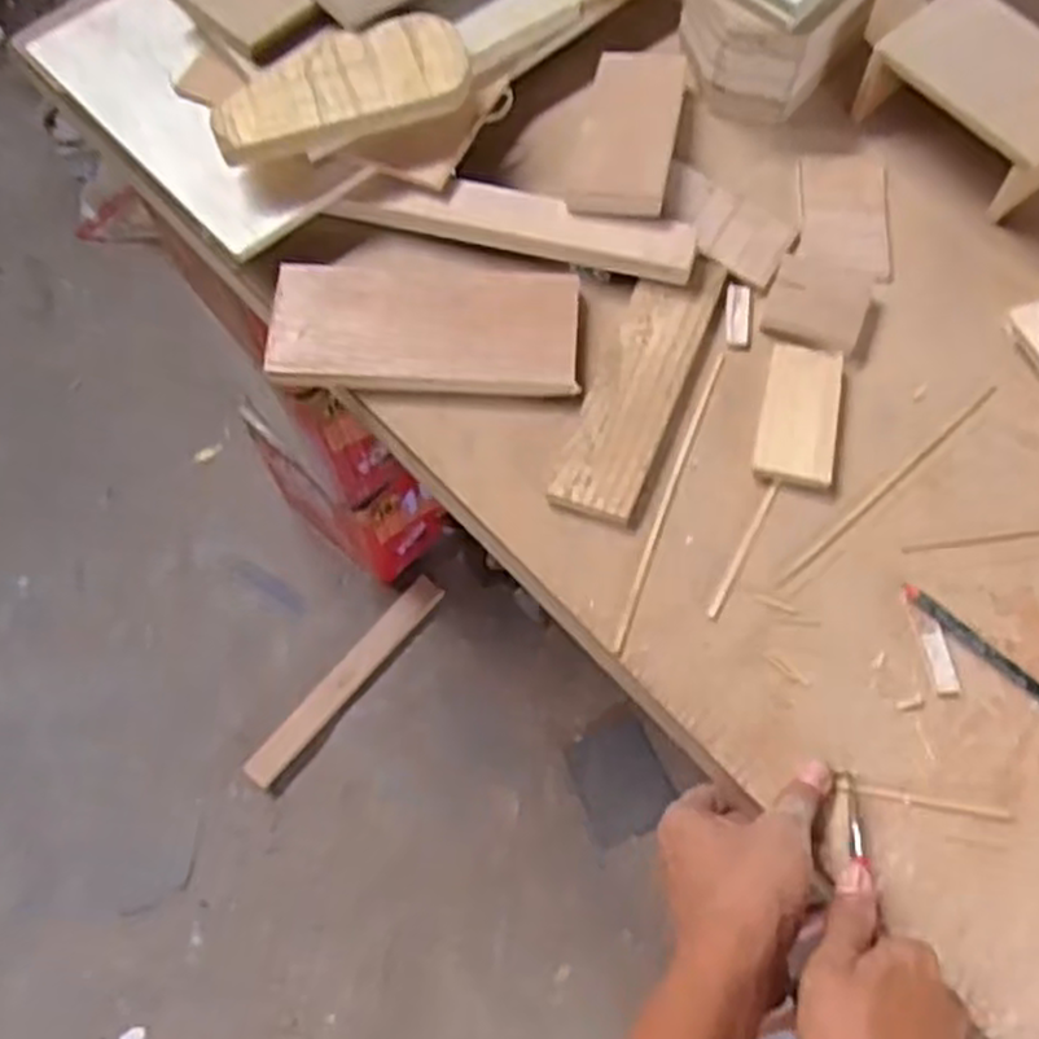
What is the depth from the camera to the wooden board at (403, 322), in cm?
61.5
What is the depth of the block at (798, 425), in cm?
59.4
